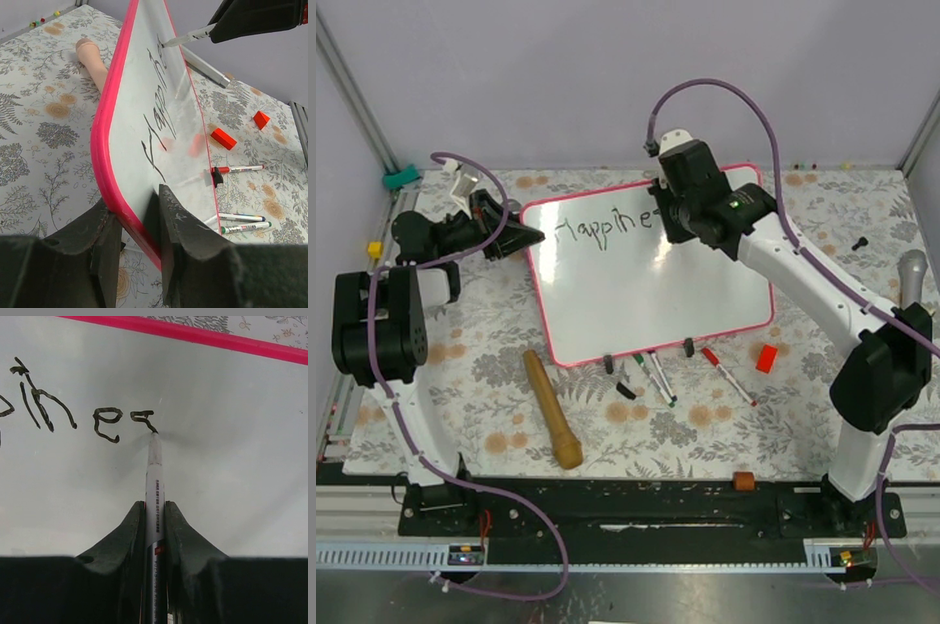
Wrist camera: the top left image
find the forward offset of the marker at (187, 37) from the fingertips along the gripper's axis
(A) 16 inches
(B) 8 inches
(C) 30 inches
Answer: B
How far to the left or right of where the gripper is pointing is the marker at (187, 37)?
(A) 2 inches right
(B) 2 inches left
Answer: A
